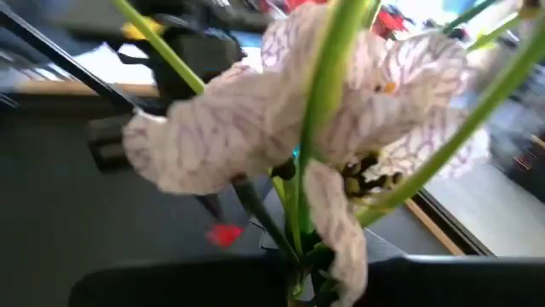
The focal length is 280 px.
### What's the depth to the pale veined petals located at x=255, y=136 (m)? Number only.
0.077

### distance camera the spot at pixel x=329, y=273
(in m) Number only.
0.068

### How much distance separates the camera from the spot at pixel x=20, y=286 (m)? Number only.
0.292

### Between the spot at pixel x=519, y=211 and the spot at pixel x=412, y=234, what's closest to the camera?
spot at pixel x=412, y=234

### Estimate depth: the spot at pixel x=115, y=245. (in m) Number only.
0.350

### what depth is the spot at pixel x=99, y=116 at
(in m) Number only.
0.566

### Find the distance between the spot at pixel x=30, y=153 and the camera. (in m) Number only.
0.456

